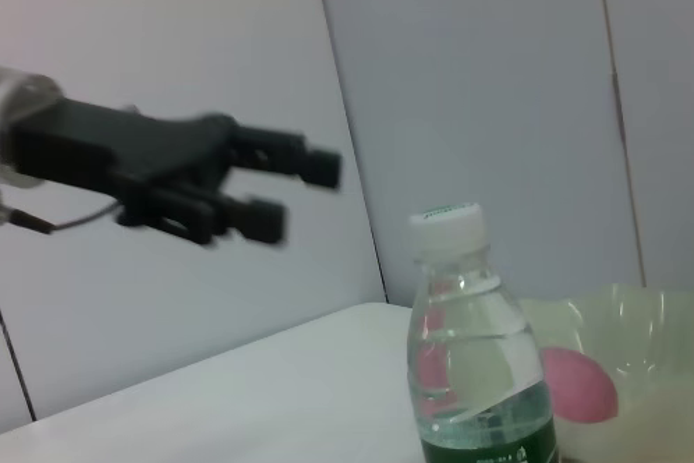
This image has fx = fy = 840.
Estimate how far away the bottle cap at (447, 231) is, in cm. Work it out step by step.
Actual size ≈ 3.0 cm
Edge pixels: (414, 238), (485, 224)
Apparent size = √((485 - 414)² + (238 - 224)²) = 72 px
Depth = focal length × actual size / apparent size = 840 × 3.0 / 72 = 35.0 cm
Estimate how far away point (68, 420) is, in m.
0.783
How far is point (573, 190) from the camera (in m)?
0.672
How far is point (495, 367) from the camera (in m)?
0.348
